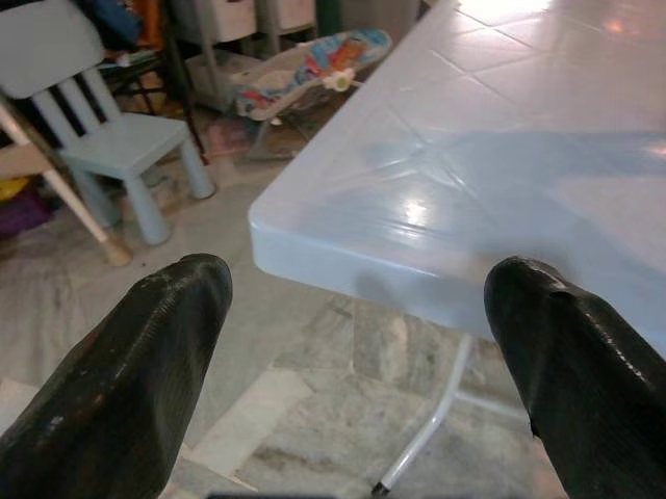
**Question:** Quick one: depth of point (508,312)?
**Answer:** 3.7 in.

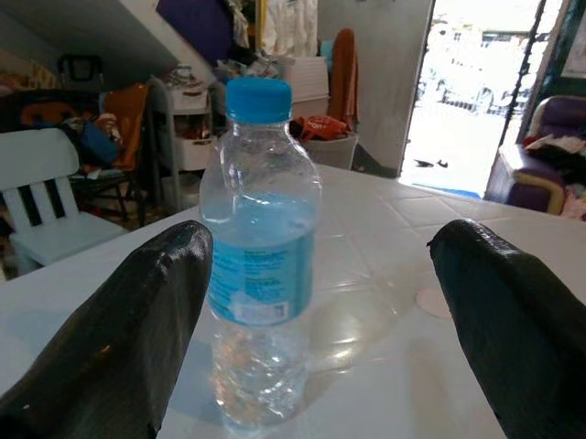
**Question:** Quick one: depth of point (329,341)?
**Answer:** 12.6 in.

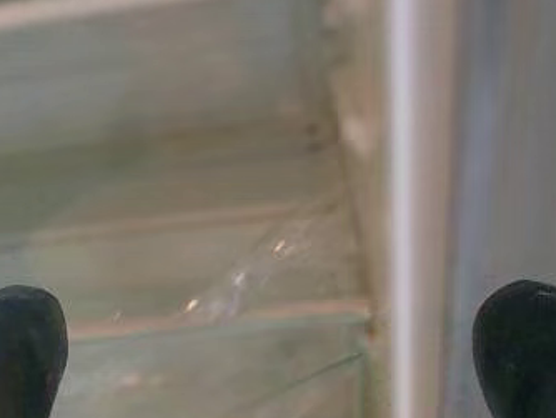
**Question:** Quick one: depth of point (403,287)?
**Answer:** 10.5 in.

